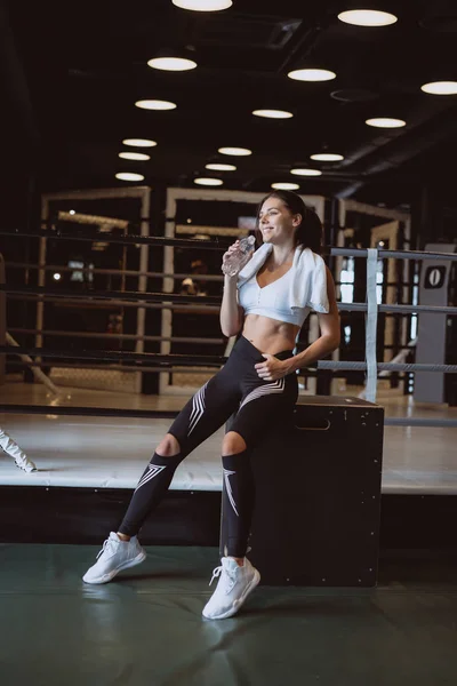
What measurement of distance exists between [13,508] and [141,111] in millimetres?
5566

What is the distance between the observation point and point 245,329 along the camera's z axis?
10.7 feet

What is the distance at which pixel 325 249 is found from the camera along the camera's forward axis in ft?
13.3

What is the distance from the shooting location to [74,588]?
3.12 m

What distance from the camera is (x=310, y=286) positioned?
10.6 feet

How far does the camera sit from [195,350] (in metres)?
11.7

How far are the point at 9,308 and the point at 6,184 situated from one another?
1.32 meters

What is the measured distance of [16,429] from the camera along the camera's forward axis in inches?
191

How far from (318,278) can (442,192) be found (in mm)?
7130

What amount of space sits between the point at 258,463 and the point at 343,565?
0.46 meters

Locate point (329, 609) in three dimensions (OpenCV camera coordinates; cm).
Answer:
(32, 84, 305)

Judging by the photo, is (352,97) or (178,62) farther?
(352,97)

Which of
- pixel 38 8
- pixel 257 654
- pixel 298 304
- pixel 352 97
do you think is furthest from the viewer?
pixel 352 97

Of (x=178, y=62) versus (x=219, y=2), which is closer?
(x=219, y=2)

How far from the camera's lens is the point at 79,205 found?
38.4 ft

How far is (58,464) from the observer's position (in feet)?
12.5

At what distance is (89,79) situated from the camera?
24.8 ft

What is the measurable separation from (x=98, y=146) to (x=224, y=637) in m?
7.63

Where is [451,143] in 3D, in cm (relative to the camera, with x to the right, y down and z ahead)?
(198, -177, 856)

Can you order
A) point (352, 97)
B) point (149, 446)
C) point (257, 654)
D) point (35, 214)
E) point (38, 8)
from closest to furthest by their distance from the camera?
point (257, 654) < point (149, 446) < point (38, 8) < point (352, 97) < point (35, 214)

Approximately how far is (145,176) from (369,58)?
474cm

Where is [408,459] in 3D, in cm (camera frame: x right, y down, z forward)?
(83, 53, 444)

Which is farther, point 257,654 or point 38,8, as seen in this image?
point 38,8
